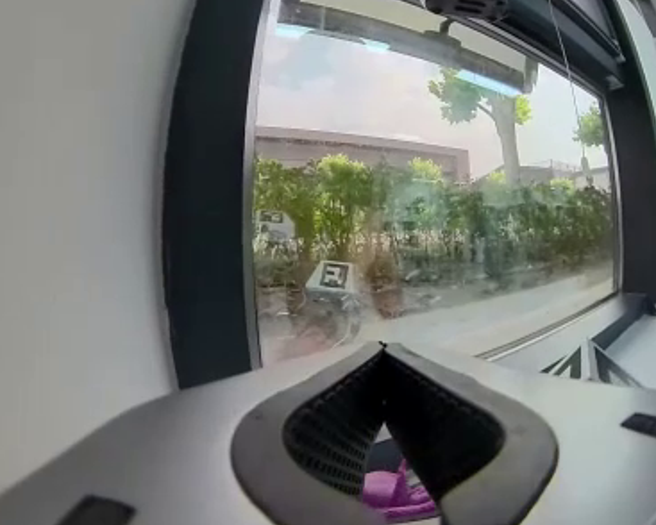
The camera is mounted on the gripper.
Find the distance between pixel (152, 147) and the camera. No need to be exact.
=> approximately 12 cm
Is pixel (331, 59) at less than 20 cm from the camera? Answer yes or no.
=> no
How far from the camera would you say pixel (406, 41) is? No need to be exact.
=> approximately 29 cm
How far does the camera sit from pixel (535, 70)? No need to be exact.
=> approximately 35 cm
